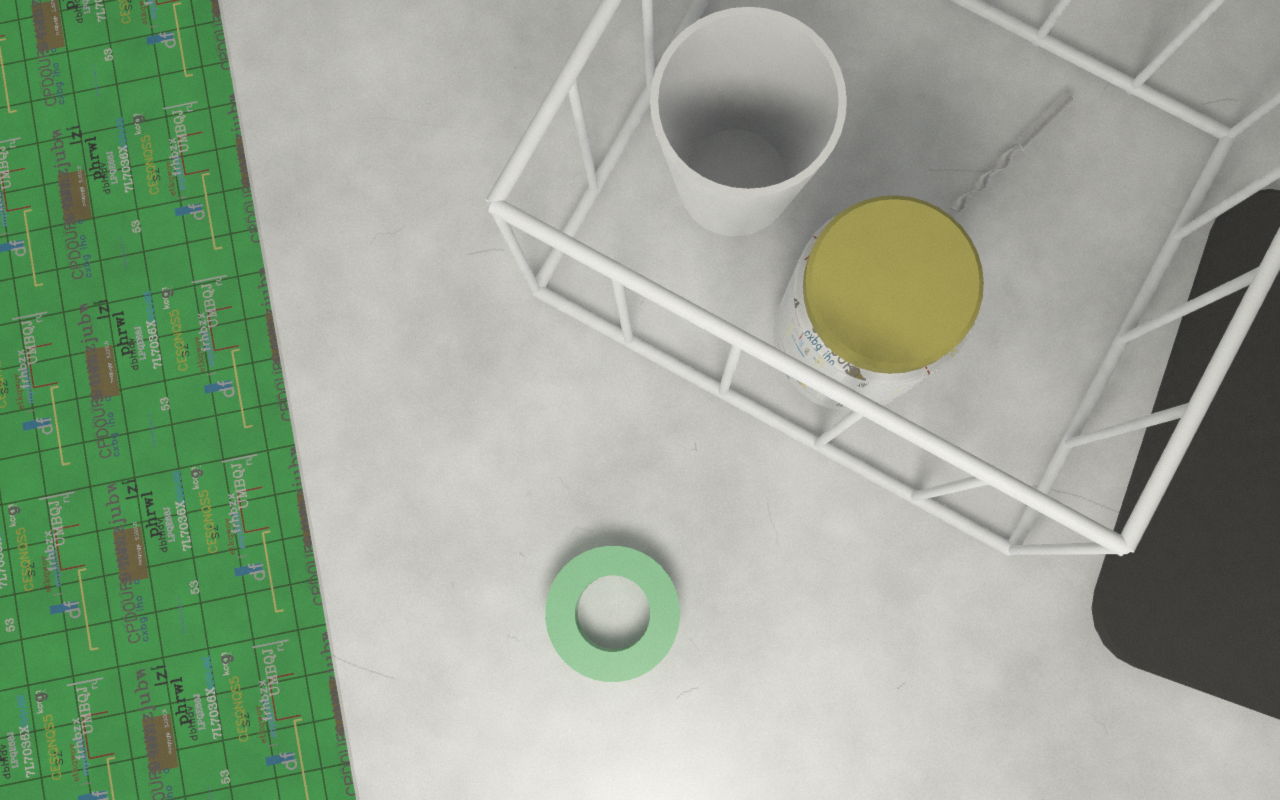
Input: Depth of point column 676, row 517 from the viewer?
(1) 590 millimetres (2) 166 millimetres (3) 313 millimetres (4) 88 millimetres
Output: (1)
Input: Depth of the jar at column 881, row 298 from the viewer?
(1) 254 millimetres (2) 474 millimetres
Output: (2)
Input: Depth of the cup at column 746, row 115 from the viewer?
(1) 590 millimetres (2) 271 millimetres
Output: (1)
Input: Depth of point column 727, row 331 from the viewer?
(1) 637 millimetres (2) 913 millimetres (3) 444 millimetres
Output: (3)
